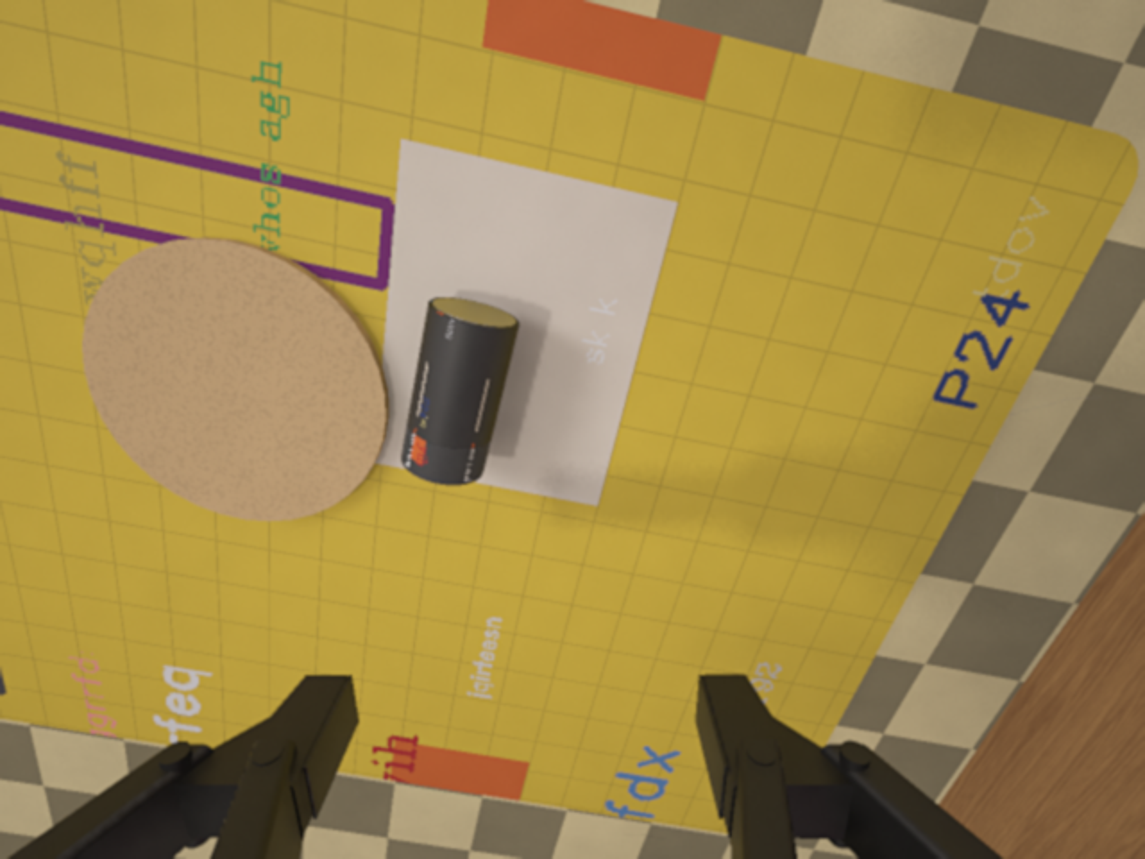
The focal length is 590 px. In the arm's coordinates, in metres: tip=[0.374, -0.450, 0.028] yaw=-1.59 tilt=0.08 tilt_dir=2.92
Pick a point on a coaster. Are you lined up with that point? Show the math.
Coaster: at (235, 378)
Going straight down, the gripper lands at: (550, 479)
Offset right in the image: about -0.098 m
Offset up in the image: about 0.038 m
Image right, in the arm's axes = (cos(yaw), sin(yaw)) = (cos(-1.59), sin(-1.59)) = (-0.019, -1.000)
Image up, in the arm's axes = (-sin(yaw), cos(yaw)) = (1.000, -0.019)
Move = offset right * image right + offset up * image up = -0.098 * (-0.019, -1.000) + 0.038 * (1.000, -0.019) = (0.040, 0.097) m
Target = tip + move = (0.374, -0.450) + (0.040, 0.097) = (0.414, -0.353) m
Distance to move = sqrt(0.040^2 + 0.097^2) = 0.105 m
Lined up (within 0.02 m)? 0.105 >= 0.02, so no
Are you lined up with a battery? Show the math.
Battery: at (457, 389)
Going straight down, the gripper lands at: (550, 479)
Offset right in the image: about -0.024 m
Offset up in the image: about 0.043 m
Image right, in the arm's axes = (cos(yaw), sin(yaw)) = (cos(-1.59), sin(-1.59)) = (-0.019, -1.000)
Image up, in the arm's axes = (-sin(yaw), cos(yaw)) = (1.000, -0.019)
Move = offset right * image right + offset up * image up = -0.024 * (-0.019, -1.000) + 0.043 * (1.000, -0.019) = (0.043, 0.023) m
Target = tip + move = (0.374, -0.450) + (0.043, 0.023) = (0.417, -0.427) m
Distance to move = sqrt(0.043^2 + 0.023^2) = 0.049 m
Lined up (within 0.02 m)? 0.049 >= 0.02, so no
